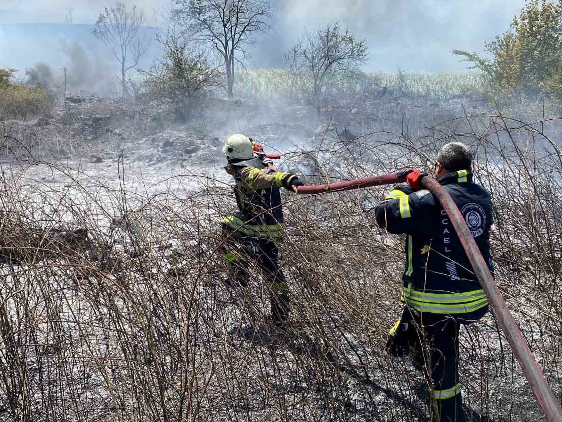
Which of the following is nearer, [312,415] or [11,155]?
[312,415]

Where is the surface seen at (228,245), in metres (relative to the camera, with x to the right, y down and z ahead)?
(-0.30, 0.20, 2.74)

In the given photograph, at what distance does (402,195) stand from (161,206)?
2.09m

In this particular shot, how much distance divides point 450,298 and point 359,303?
64 centimetres

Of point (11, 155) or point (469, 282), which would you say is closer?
point (469, 282)

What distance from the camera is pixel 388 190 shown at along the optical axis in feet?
15.7

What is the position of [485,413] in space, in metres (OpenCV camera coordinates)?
(1.22, 1.21, 2.84)

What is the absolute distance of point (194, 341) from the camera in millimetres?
2222

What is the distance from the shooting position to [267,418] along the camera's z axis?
2.78m

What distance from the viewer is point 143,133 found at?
628 inches

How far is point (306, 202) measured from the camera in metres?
4.35

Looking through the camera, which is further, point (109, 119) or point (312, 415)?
point (109, 119)

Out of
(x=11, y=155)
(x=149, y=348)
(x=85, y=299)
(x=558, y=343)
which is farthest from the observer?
(x=11, y=155)

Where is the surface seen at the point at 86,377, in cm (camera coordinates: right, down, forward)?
(-120, 103, 299)

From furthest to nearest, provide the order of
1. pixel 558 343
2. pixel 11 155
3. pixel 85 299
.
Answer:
pixel 11 155
pixel 558 343
pixel 85 299

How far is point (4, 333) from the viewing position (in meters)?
2.26

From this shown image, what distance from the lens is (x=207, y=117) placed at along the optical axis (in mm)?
17316

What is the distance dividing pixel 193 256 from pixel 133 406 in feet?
2.62

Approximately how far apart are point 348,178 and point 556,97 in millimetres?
11482

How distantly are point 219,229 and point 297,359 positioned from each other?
1.09m

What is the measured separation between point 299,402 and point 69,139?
43.7 feet

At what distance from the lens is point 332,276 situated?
2763 mm

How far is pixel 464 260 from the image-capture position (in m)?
2.49
